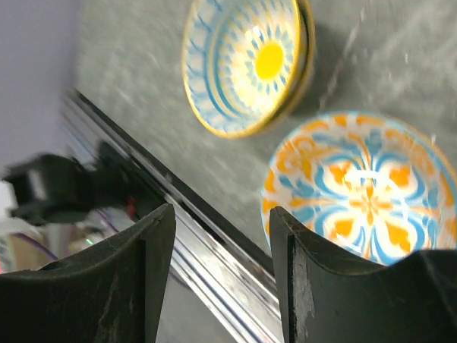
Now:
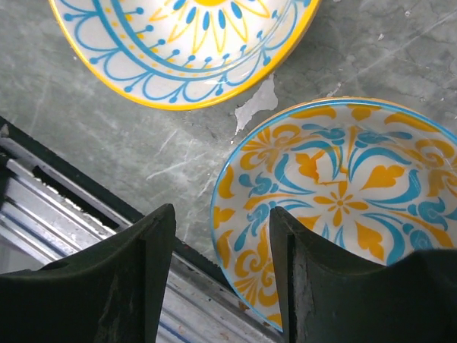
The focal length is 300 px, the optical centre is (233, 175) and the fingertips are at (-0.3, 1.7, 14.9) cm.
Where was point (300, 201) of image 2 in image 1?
[339, 205]
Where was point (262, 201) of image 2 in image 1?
[306, 203]
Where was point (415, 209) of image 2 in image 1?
[427, 202]
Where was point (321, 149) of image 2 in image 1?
[347, 160]
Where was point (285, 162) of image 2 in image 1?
[321, 172]
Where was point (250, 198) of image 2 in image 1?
[294, 199]
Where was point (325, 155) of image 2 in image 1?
[351, 164]
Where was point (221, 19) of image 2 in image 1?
[275, 86]
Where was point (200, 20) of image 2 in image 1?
[264, 90]
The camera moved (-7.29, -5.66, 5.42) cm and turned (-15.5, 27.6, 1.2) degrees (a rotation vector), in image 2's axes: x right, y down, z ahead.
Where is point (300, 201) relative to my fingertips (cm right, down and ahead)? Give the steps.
Match in image 1: (339, 205)
Lens distortion: small
Without the rotation = (339, 205) rotated by (15.5, -27.6, -1.2) degrees = (189, 122)
Disparity in x = 189 - 300 = -111 px
Pixels from centre = 189 - 233 = -44 px
Depth = (focal length * move right - pixels from centre * move ahead) / disparity = (300 * (-7.29) - (-44) * 5.42) / (-111) = (-2187 - (-238.48)) / (-111) = -1948.52 / (-111) = 17.6 cm
Right of the camera = (x - centre x) * depth / focal length = (300 - 233) * 17.6 / 300 = 3.9 cm
Down from the camera = (y - centre y) * depth / focal length = (201 - 175) * 17.6 / 300 = 1.5 cm
From the fingertips = (right, down, depth) - fingertips = (3.9, 1.5, 17.6) - (-0.3, 1.7, 14.9) = (4.2, -0.2, 2.7) cm
Would closing now pinch that exact spot? no
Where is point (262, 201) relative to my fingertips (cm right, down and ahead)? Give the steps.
Match in image 1: (306, 203)
Lens distortion: small
Without the rotation = (306, 203) rotated by (15.5, -27.6, -1.2) degrees = (157, 120)
Disparity in x = 157 - 262 = -105 px
Pixels from centre = 157 - 233 = -76 px
Depth = (focal length * move right - pixels from centre * move ahead) / disparity = (300 * (-7.29) - (-76) * 5.42) / (-105) = (-2187 - (-411.92)) / (-105) = -1775.08 / (-105) = 16.9 cm
Right of the camera = (x - centre x) * depth / focal length = (262 - 233) * 16.9 / 300 = 1.6 cm
Down from the camera = (y - centre y) * depth / focal length = (201 - 175) * 16.9 / 300 = 1.5 cm
From the fingertips = (right, down, depth) - fingertips = (1.6, 1.5, 16.9) - (-0.3, 1.7, 14.9) = (1.9, -0.2, 2.0) cm
Would closing now pinch that exact spot? maybe
